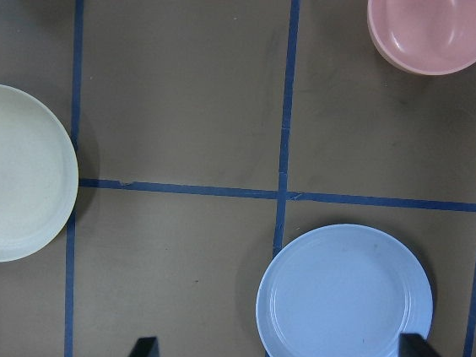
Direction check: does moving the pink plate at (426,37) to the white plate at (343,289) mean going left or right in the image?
Left.
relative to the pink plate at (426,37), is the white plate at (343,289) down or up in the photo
Down.
